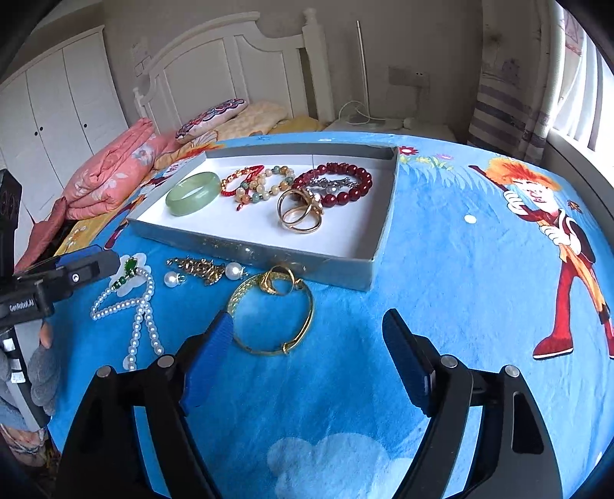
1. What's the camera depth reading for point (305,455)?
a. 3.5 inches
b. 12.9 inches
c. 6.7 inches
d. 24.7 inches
a. 3.5 inches
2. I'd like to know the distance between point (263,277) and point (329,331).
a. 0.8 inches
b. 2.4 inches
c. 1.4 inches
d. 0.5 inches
b. 2.4 inches
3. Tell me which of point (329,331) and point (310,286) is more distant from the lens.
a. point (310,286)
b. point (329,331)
a. point (310,286)
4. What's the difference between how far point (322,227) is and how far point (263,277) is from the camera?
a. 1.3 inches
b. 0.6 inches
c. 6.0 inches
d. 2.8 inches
a. 1.3 inches
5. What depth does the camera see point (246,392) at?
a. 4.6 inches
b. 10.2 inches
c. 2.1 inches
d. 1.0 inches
a. 4.6 inches
